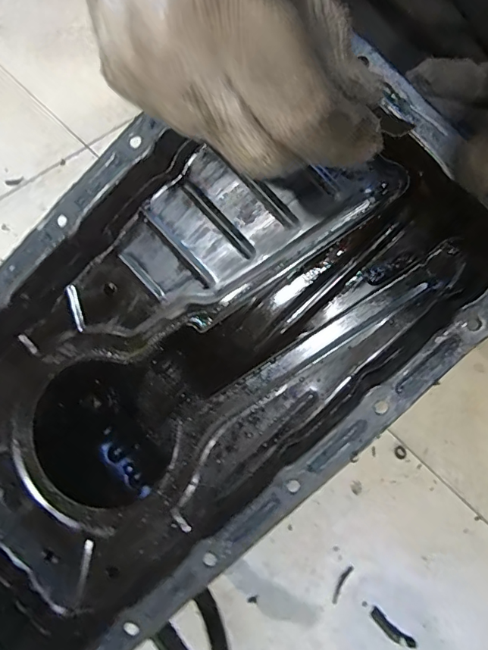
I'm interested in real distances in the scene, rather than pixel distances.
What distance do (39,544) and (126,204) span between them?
0.223 metres

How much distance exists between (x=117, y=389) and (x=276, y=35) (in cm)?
34.4

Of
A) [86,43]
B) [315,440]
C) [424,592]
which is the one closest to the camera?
[315,440]

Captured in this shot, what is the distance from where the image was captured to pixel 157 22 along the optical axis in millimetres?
135

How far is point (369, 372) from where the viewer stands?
24.7cm

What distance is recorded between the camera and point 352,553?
0.380m

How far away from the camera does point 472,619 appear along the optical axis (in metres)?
0.352

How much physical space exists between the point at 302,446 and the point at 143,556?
13.2 centimetres

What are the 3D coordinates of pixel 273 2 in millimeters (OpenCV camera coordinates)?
(9, -93, 128)

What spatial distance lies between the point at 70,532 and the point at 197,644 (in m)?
0.108

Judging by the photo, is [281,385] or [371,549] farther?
[371,549]

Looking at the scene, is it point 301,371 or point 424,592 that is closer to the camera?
point 301,371

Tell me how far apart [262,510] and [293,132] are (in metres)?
0.183

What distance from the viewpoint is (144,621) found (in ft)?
0.847

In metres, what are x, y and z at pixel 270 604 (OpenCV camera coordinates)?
(0.022, 0.219, 0.370)

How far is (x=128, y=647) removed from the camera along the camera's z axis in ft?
0.865

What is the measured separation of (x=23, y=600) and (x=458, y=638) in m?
0.310

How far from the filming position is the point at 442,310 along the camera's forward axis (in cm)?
23.2

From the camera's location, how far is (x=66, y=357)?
306 mm

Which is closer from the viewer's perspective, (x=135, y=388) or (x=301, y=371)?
(x=301, y=371)

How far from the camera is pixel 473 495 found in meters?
0.389

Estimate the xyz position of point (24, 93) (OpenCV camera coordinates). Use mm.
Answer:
(-285, -305, 622)

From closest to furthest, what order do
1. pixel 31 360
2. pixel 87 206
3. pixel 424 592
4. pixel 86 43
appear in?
pixel 87 206 < pixel 31 360 < pixel 424 592 < pixel 86 43
